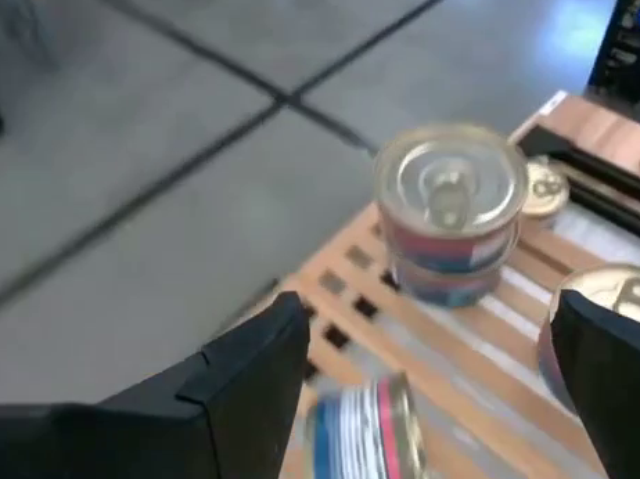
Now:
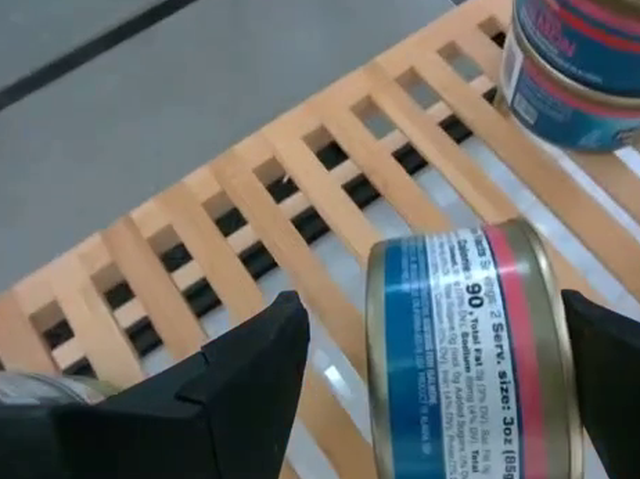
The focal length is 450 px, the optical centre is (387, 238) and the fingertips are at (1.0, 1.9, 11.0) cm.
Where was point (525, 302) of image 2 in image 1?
[393, 434]
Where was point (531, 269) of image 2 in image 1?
[398, 411]
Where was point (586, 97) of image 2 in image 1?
[438, 277]
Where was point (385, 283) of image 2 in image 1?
[316, 429]
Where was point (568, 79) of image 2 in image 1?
[423, 268]
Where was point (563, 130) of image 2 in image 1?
[435, 297]
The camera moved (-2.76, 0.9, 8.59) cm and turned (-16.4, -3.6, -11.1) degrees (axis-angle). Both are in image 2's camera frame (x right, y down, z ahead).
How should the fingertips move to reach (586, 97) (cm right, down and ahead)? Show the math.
In image 1: (438, 277)
Lens distortion: small
Corrected for the turn = (438, 277) rotated by (16.4, 3.6, 11.1) degrees = (472, 160)
Parallax in x = 472 − 586 = -114 px
Pixels from centre = 472 − 387 = 85 px
Depth = (focal length × move right − pixels from centre × move ahead) ÷ parallax = (450 × (-2.76) − 85 × 8.59) ÷ (-114) = (-1242 − 730.15) ÷ (-114) = -1972.15 ÷ (-114) = 17.3 cm
Right of the camera = (x − centre x) × depth ÷ focal length = (586 − 387) × 17.3 ÷ 450 = 7.7 cm
Down from the camera = (y − centre y) × depth ÷ focal length = (97 − 238) × 17.3 ÷ 450 = -5.4 cm
From the fingertips = (right, down, depth) − fingertips = (7.7, -5.4, 17.3) − (1.0, 1.9, 11.0) = (6.7, -7.3, 6.3) cm
Would the fingertips close on that exact spot? no
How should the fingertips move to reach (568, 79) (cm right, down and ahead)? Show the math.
In image 1: (423, 268)
Lens distortion: small
Corrected for the turn = (423, 268) rotated by (16.4, 3.6, 11.1) degrees = (459, 148)
Parallax in x = 459 − 568 = -109 px
Pixels from centre = 459 − 387 = 72 px
Depth = (focal length × move right − pixels from centre × move ahead) ÷ parallax = (450 × (-2.76) − 72 × 8.59) ÷ (-109) = (-1242 − 618.48) ÷ (-109) = -1860.48 ÷ (-109) = 17.1 cm
Right of the camera = (x − centre x) × depth ÷ focal length = (568 − 387) × 17.1 ÷ 450 = 6.9 cm
Down from the camera = (y − centre y) × depth ÷ focal length = (79 − 238) × 17.1 ÷ 450 = -6.0 cm
From the fingertips = (right, down, depth) − fingertips = (6.9, -6.0, 17.1) − (1.0, 1.9, 11.0) = (5.9, -7.9, 6.1) cm
Would the fingertips close on that exact spot? no
